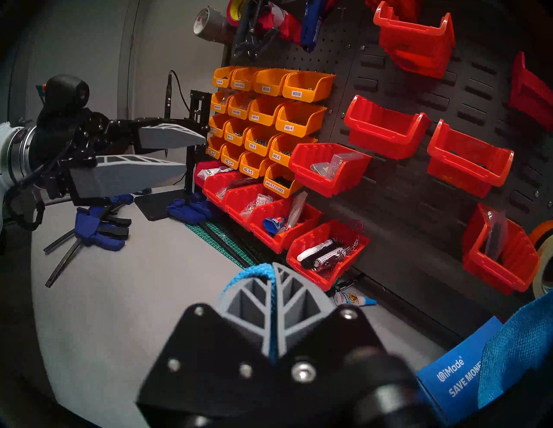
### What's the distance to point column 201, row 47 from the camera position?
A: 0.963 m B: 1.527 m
A

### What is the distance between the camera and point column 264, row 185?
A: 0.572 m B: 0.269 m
A

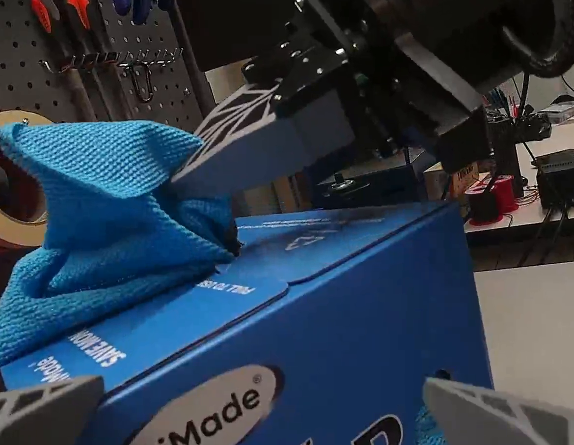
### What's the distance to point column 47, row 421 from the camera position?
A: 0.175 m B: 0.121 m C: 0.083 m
C

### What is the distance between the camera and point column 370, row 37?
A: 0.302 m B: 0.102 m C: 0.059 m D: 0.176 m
D

